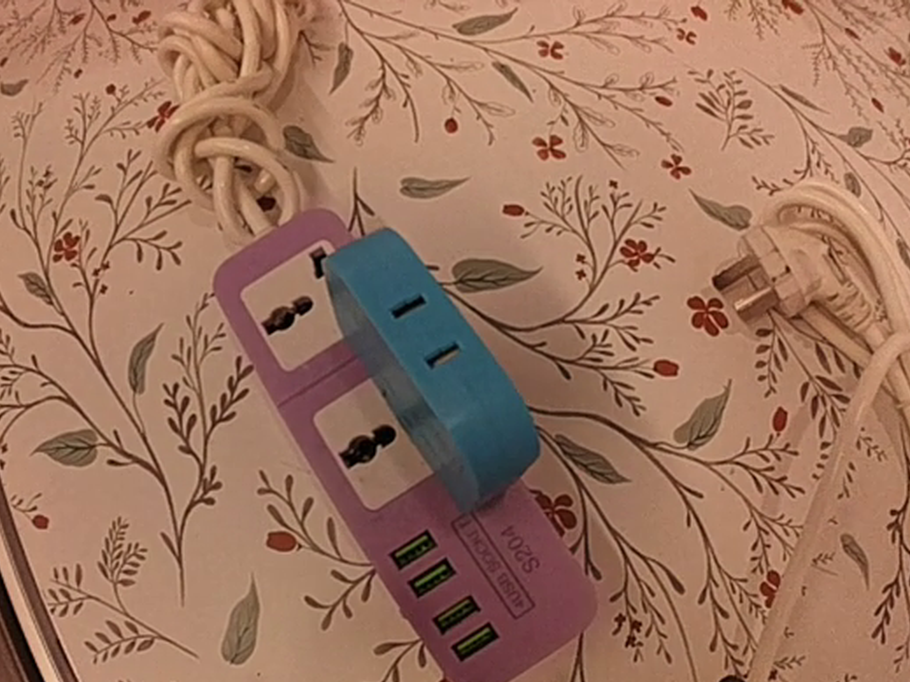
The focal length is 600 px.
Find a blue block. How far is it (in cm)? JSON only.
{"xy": [451, 395], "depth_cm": 11.4}
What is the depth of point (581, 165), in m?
0.22
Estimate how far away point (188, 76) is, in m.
0.21
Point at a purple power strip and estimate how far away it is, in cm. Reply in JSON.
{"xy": [495, 595], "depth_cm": 15.9}
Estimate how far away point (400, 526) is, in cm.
16.5
